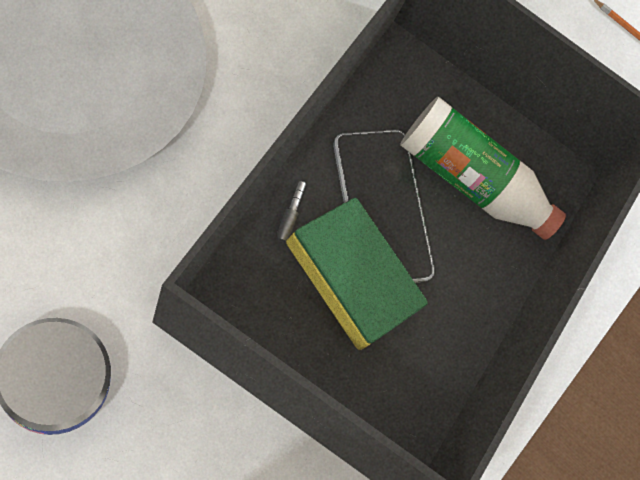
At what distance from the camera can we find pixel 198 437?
2.355 ft

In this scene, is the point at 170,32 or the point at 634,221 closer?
the point at 170,32

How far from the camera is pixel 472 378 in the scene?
2.568ft

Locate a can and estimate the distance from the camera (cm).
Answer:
(53, 376), 67.3 cm

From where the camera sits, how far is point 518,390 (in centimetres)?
66.8

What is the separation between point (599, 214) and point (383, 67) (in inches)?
9.51

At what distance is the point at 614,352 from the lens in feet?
5.36

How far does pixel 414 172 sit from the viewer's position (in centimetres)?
83.1

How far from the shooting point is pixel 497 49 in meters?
0.82

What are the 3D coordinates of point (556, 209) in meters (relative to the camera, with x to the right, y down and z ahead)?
(0.211, -0.027, 0.810)

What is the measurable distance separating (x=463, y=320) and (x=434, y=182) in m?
0.13

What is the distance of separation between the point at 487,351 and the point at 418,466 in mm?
192

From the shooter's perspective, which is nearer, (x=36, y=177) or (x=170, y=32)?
(x=36, y=177)

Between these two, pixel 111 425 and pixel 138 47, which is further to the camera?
pixel 138 47

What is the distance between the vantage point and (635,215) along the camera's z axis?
87.6 centimetres

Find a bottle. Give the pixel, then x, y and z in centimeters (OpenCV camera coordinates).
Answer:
(481,169), at (14.0, -6.1, 78.7)

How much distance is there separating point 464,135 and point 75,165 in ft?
1.08

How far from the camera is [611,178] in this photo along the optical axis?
32.50 inches

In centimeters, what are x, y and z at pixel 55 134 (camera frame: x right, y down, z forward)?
(-22.2, -8.9, 76.2)
